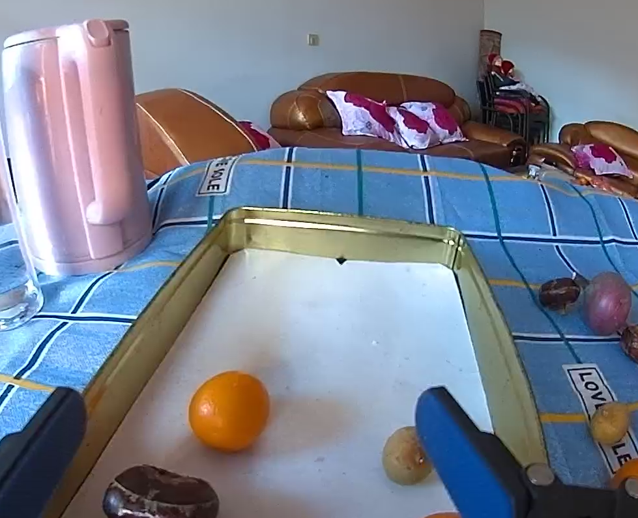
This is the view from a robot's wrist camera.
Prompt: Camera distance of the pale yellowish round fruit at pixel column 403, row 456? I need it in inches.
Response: 6.2 in

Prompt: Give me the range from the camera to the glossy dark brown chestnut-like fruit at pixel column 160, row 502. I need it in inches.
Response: 4.4 in

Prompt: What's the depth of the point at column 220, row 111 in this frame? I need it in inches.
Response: 51.3 in

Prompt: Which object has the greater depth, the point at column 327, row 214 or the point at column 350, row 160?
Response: The point at column 350, row 160

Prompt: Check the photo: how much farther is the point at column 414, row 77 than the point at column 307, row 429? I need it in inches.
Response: 115.2 in

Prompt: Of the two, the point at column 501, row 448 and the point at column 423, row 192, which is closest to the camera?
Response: The point at column 501, row 448

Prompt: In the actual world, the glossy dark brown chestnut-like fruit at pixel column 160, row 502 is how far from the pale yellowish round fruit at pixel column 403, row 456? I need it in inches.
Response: 4.1 in

